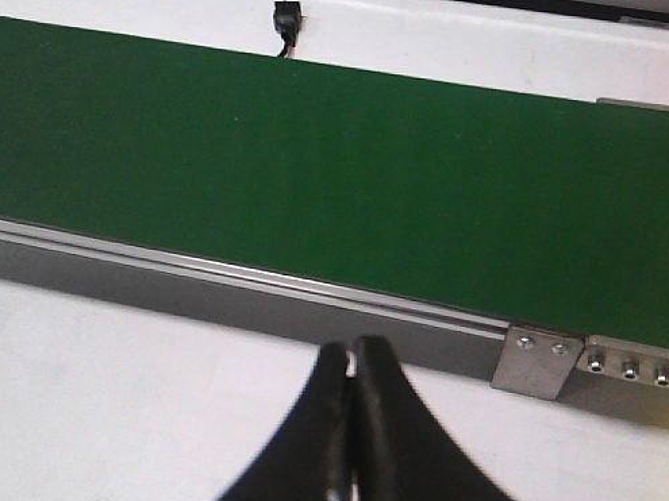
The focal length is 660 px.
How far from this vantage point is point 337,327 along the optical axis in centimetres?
34.9

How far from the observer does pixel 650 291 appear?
305 millimetres

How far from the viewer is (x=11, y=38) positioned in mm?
424

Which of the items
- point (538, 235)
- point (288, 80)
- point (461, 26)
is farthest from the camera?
point (461, 26)

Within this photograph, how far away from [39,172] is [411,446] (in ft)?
1.094

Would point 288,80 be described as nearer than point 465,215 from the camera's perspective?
No

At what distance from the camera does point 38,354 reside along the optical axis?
0.381 meters

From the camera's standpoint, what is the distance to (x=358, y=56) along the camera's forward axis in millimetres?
502

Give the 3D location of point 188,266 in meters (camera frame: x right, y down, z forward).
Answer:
(-0.072, 0.008, 0.332)

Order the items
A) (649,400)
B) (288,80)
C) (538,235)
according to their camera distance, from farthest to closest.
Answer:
(288,80) > (649,400) > (538,235)

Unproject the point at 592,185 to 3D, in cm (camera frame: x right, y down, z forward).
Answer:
(13.3, -3.3, 34.0)

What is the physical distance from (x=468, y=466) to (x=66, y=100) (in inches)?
14.77

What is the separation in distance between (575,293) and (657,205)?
0.071 m

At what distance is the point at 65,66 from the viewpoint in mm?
406

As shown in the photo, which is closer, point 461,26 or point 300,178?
point 300,178

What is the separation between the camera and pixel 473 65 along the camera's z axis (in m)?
0.491

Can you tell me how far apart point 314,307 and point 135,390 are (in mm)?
112

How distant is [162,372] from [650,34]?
0.428 metres

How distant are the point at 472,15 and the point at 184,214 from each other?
31.0cm

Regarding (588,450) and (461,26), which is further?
(461,26)

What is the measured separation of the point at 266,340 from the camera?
378mm

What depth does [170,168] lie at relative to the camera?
1.173 feet

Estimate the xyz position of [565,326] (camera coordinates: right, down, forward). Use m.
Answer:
(0.103, 0.034, 0.298)
